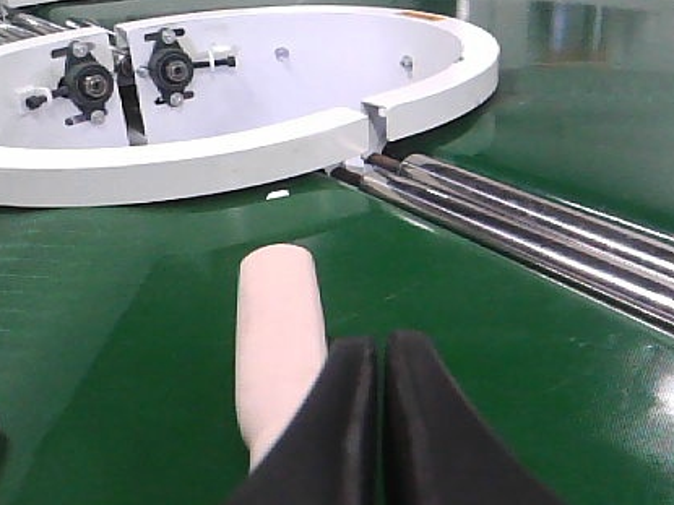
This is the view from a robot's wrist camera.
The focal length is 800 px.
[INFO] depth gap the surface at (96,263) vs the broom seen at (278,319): 18.4 cm.
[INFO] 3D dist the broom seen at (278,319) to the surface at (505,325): 14.5 cm.
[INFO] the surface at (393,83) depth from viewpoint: 105.9 cm.
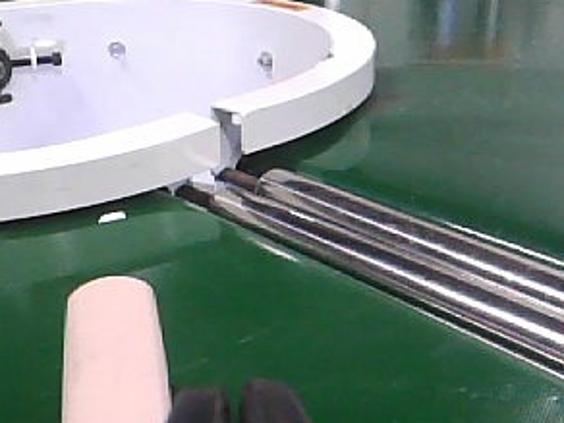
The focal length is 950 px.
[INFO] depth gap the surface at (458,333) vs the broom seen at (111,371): 13.1 cm.
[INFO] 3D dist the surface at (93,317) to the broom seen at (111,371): 4.3 cm.
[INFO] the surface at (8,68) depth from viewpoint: 109.0 cm.
